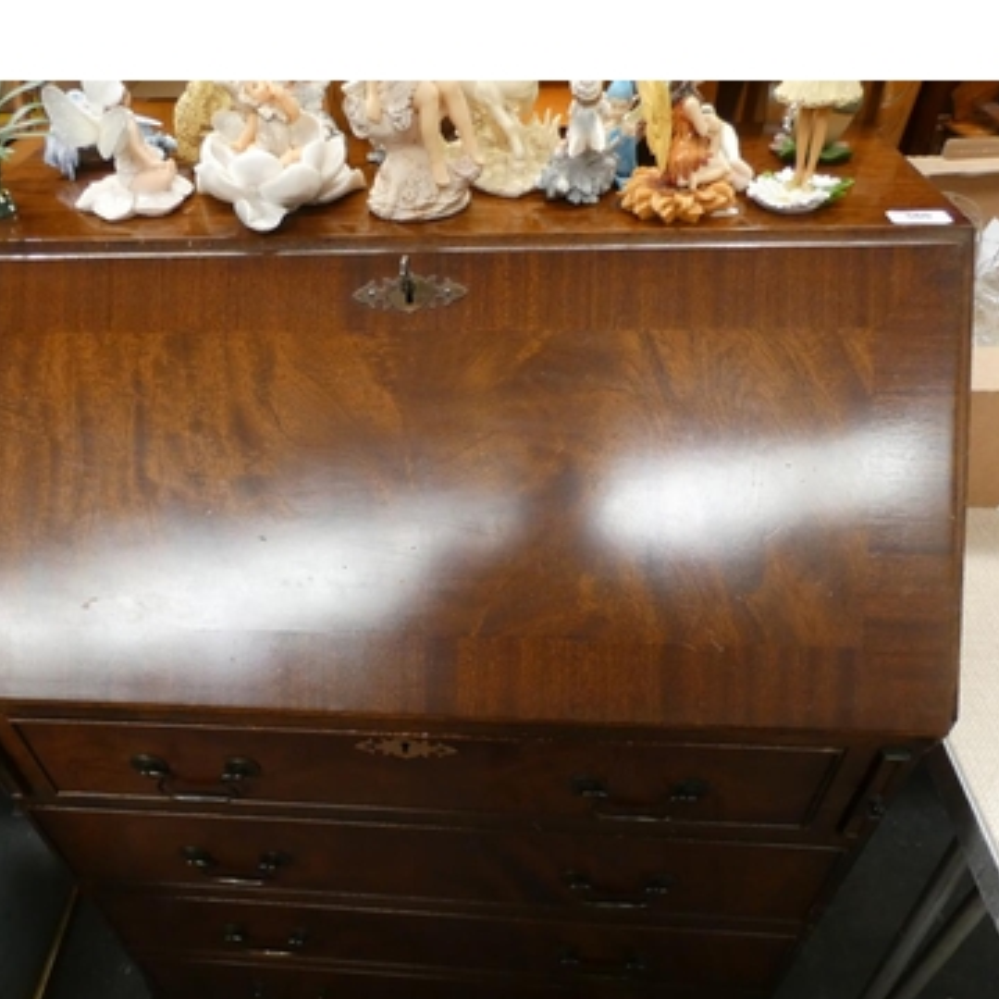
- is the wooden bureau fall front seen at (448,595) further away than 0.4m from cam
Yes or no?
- yes
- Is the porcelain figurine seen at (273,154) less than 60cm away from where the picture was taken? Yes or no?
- no
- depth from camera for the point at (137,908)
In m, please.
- 1.116m
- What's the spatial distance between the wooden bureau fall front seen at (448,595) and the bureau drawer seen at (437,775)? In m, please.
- 0.157m
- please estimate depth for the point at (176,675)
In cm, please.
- 84.1cm
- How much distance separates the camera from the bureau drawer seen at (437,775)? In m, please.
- 0.904m
